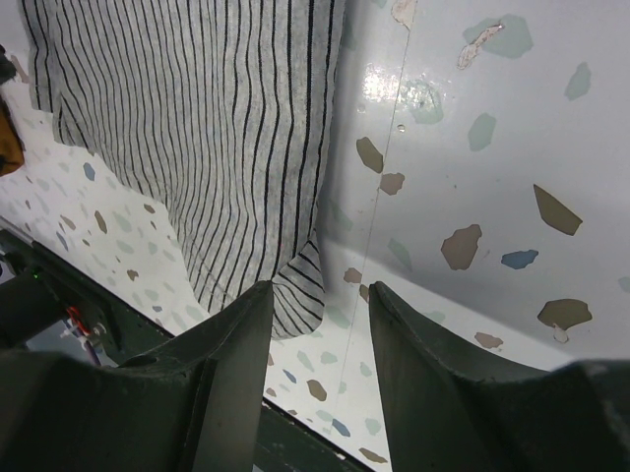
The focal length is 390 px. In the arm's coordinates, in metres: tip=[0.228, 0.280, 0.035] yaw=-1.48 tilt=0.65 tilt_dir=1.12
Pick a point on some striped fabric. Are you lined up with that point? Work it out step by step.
Striped fabric: at (200, 98)
Spot straight below the gripper: (352, 256)
Error right in the image: about -0.071 m
Error up in the image: about 0.060 m
Image right, in the arm's axes = (cos(yaw), sin(yaw)) = (cos(-1.48), sin(-1.48)) = (0.091, -0.996)
Image up, in the arm's axes = (-sin(yaw), cos(yaw)) = (0.996, 0.091)
Move = error right * image right + error up * image up = -0.071 * (0.091, -0.996) + 0.060 * (0.996, 0.091) = (0.053, 0.076) m
Goal = tip + move = (0.228, 0.280) + (0.053, 0.076) = (0.281, 0.356) m
Distance to move = sqrt(0.053^2 + 0.076^2) = 0.093 m
Lined up (within 0.02 m)? 0.093 >= 0.02, so no
